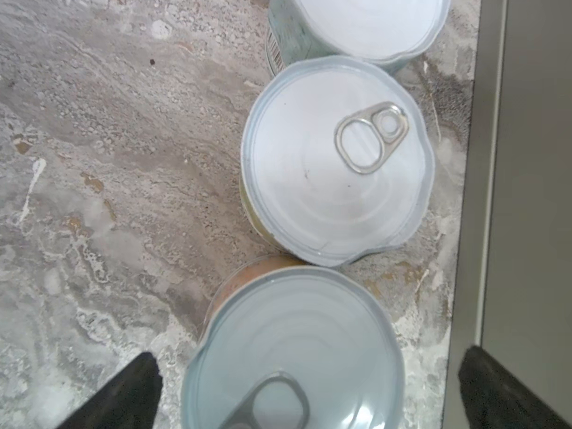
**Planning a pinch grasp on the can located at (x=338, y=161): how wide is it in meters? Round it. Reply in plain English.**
I'd put it at 0.08 metres.

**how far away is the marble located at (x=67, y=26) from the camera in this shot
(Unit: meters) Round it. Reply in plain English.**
Looks like 0.16 metres.

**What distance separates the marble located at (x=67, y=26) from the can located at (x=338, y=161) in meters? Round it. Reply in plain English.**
Straight line: 0.15 metres.

